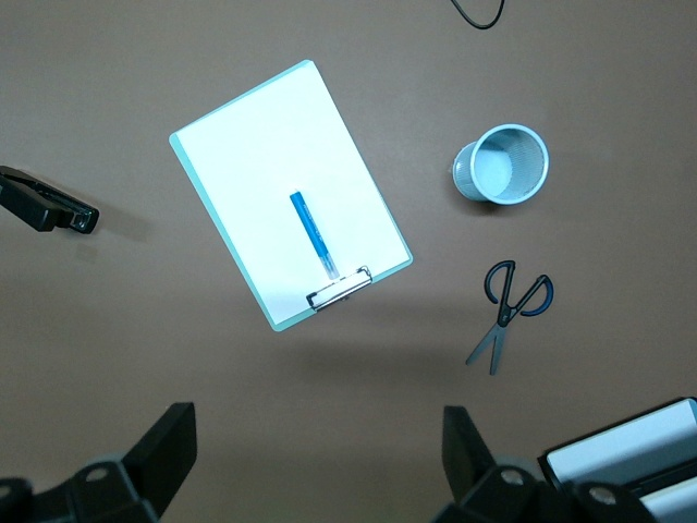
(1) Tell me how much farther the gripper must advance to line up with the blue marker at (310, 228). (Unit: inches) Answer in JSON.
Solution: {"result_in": 16.3}
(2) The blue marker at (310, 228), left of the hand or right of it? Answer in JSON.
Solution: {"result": "left"}
